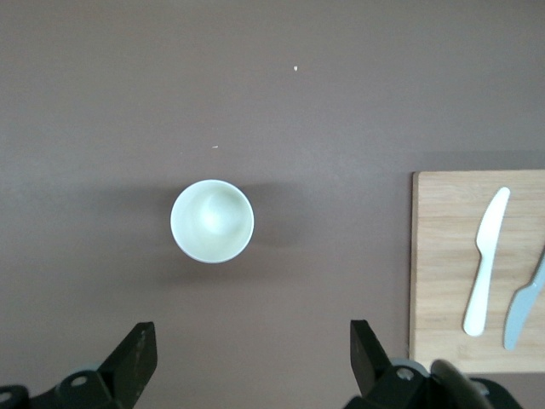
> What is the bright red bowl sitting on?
The bowl is white, on a grey surface.
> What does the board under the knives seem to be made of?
It seems to be made of light-coloured wood.
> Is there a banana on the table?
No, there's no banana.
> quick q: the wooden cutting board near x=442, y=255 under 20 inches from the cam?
Yes.
